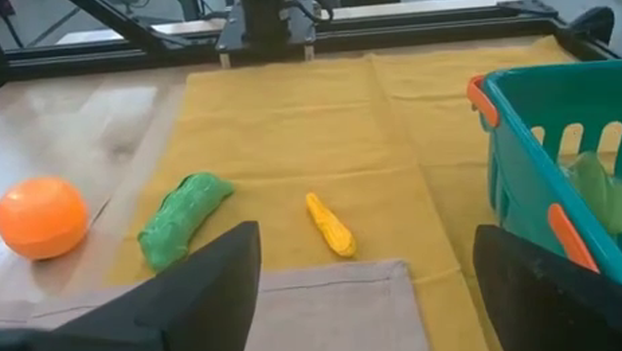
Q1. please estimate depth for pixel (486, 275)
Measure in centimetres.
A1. ~10.0 centimetres

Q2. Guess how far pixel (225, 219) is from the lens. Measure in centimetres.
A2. ~31.8 centimetres

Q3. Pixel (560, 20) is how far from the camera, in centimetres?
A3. ~53.1 centimetres

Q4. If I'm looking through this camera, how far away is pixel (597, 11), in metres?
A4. ~0.497 metres

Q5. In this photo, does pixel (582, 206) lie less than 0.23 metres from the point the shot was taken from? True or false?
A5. True

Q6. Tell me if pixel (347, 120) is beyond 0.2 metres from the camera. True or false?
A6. True

